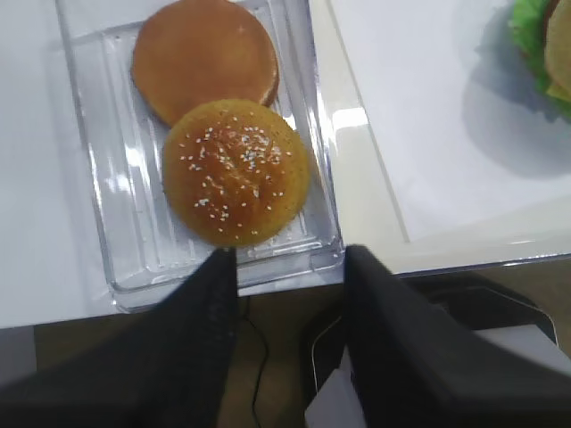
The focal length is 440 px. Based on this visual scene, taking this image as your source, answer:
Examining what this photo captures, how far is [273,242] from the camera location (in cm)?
29.3

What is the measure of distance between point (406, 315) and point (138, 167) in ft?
0.832

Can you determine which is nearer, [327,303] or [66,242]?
[66,242]

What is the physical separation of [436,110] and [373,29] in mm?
71

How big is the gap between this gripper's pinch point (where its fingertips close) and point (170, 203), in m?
0.167

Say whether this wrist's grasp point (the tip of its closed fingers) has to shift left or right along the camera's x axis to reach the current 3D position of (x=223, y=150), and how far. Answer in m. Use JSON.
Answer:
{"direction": "left", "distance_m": 0.038}

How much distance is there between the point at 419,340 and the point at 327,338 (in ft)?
3.225

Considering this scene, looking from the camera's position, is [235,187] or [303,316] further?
[303,316]

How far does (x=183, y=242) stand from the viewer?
11.59 inches

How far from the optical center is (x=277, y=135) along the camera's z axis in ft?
0.862

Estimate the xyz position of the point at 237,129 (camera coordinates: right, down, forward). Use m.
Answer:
(-0.029, -0.037, 0.256)

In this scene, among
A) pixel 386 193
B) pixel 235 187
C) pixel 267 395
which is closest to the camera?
pixel 235 187

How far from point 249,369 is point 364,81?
3.121ft

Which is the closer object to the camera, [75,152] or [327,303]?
[75,152]

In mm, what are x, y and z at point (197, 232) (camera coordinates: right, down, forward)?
(-55, 24, 269)

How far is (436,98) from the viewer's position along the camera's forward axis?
0.300 metres

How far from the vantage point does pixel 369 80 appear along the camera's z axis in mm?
301

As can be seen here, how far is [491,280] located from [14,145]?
1.036 m

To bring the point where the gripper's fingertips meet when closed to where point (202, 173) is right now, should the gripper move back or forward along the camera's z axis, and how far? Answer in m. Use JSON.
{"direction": "forward", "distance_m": 0.134}

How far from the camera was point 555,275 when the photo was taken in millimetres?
1070

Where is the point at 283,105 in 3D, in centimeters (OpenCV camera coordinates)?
(-0.2, -5.9, 29.6)

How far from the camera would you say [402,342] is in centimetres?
7.2

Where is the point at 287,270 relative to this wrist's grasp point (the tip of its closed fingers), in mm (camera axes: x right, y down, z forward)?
(0, 24, 172)

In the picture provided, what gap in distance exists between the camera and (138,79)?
0.283 metres

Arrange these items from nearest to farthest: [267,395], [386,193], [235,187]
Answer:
[235,187], [386,193], [267,395]

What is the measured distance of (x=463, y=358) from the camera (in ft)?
0.215

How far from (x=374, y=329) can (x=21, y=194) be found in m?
0.290
